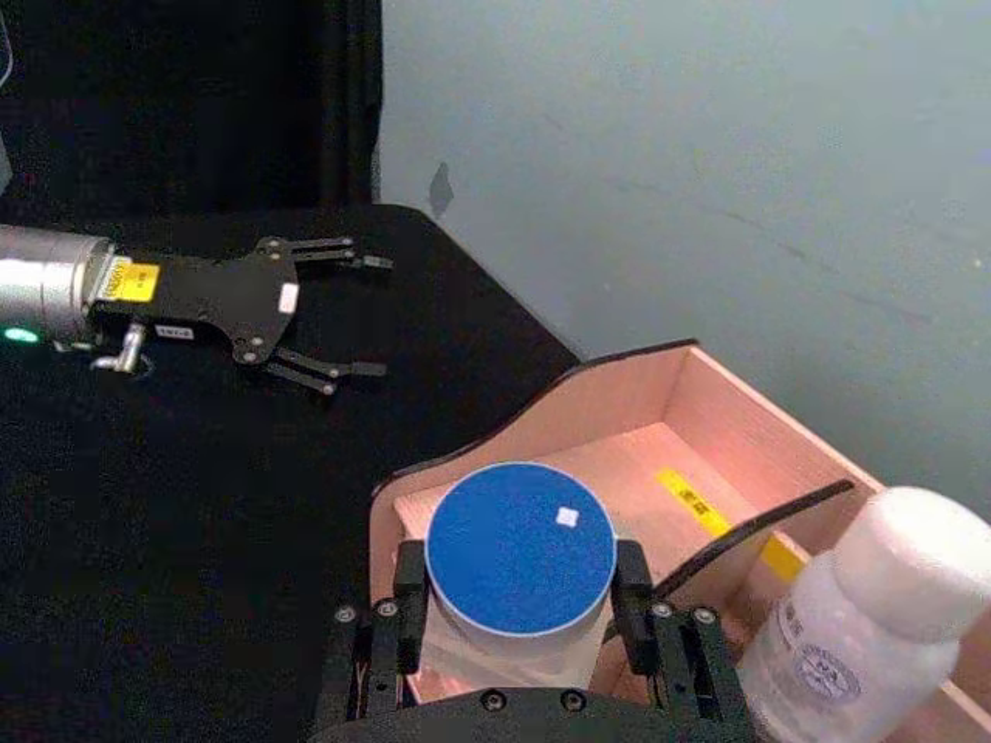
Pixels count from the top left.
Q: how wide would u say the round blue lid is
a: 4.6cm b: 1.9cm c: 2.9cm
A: a: 4.6cm
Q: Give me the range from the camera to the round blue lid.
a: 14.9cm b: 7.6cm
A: a: 14.9cm
